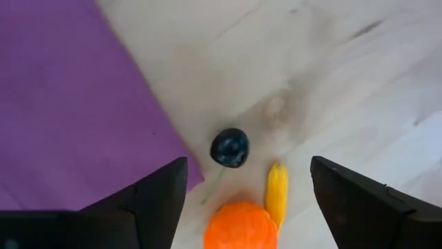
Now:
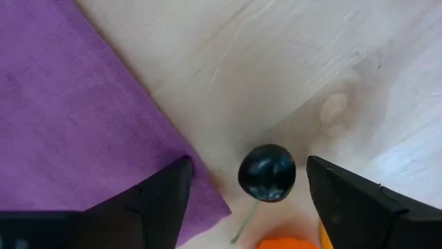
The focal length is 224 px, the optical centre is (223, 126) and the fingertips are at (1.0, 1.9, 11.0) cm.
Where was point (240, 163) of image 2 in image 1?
[211, 141]
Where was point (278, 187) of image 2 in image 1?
[238, 157]
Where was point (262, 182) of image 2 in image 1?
[227, 154]
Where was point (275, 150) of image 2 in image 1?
[236, 132]
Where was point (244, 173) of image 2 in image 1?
[214, 148]
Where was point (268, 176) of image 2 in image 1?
[231, 150]
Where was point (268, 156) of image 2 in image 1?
[231, 136]
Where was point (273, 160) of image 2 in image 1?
[234, 139]
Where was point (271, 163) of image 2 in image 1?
[233, 141]
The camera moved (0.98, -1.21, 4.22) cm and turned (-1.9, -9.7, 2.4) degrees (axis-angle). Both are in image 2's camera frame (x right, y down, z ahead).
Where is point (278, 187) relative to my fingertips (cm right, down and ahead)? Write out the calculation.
In image 1: (238, 157)
Lens distortion: small
Corrected for the turn = (238, 157) rotated by (1.9, 9.7, -2.4) degrees = (278, 149)
Shift in y = 149 − 187 = -38 px
Pixels from centre = 149 − 126 = 23 px
Depth = (focal length × move down − pixels from centre × move ahead) ÷ shift = (224 × (-1.21) − 23 × 4.22) ÷ (-38) = (-271.04 − 97.06) ÷ (-38) = -368.1 ÷ (-38) = 9.7 cm
Right of the camera = (x − centre x) × depth ÷ focal length = (278 − 223) × 9.7 ÷ 224 = 2.4 cm
Down from the camera = (y − centre y) × depth ÷ focal length = (187 − 126) × 9.7 ÷ 224 = 2.6 cm
Offset = (right, down, depth) − fingertips = (2.4, 2.6, 9.7) − (1.0, 1.9, 11.0) = (1.4, 0.7, -1.3) cm
Would the fingertips close on that exact spot? yes
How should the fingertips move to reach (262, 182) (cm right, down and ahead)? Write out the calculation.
In image 1: (227, 154)
Lens distortion: small
Corrected for the turn = (227, 154) rotated by (1.9, 9.7, -2.4) degrees = (266, 146)
Shift in y = 146 − 182 = -36 px
Pixels from centre = 146 − 126 = 20 px
Depth = (focal length × move down − pixels from centre × move ahead) ÷ shift = (224 × (-1.21) − 20 × 4.22) ÷ (-36) = (-271.04 − 84.4) ÷ (-36) = -355.44 ÷ (-36) = 9.9 cm
Right of the camera = (x − centre x) × depth ÷ focal length = (262 − 223) × 9.9 ÷ 224 = 1.7 cm
Down from the camera = (y − centre y) × depth ÷ focal length = (182 − 126) × 9.9 ÷ 224 = 2.5 cm
Offset = (right, down, depth) − fingertips = (1.7, 2.5, 9.9) − (1.0, 1.9, 11.0) = (0.7, 0.6, -1.1) cm
Would the fingertips close on that exact spot? yes
